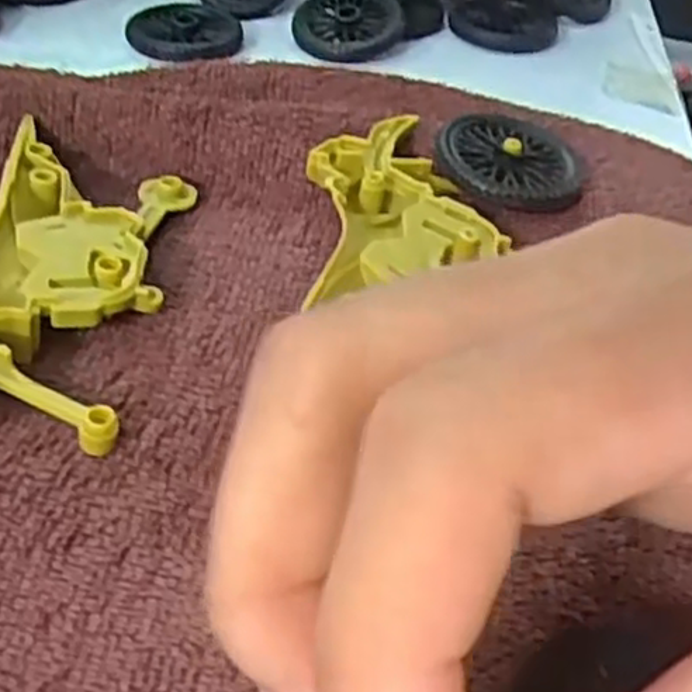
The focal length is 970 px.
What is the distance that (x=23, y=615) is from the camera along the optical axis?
15.4 centimetres

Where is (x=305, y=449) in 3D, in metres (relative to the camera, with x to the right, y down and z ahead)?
(-0.004, 0.011, 0.106)

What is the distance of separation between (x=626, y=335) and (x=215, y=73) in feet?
0.667

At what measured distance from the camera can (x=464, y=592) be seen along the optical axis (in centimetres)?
9.2

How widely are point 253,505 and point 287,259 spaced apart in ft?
0.430

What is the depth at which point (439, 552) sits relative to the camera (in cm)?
9.1

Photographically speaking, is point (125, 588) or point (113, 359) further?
point (113, 359)

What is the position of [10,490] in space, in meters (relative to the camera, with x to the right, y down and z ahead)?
(-0.060, 0.026, 0.171)

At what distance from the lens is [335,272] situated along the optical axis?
211 millimetres

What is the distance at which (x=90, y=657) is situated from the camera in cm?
15.0

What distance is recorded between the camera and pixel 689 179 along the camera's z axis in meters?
0.269

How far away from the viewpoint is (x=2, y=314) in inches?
7.50

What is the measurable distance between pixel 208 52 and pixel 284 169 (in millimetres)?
86

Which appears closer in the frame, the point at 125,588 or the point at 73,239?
the point at 125,588

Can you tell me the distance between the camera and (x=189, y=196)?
0.803 feet

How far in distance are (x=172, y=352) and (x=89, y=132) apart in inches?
3.15

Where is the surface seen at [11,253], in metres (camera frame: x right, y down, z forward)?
(-0.074, -0.020, 0.212)

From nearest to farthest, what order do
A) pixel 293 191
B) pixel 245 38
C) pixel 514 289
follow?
pixel 514 289, pixel 293 191, pixel 245 38

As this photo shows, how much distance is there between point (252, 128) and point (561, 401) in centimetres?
17.7

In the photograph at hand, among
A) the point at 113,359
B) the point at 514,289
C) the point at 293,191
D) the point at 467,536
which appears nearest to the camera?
the point at 467,536

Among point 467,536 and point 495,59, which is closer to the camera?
point 467,536

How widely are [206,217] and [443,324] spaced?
14.6 cm

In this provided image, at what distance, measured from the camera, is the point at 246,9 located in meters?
0.345
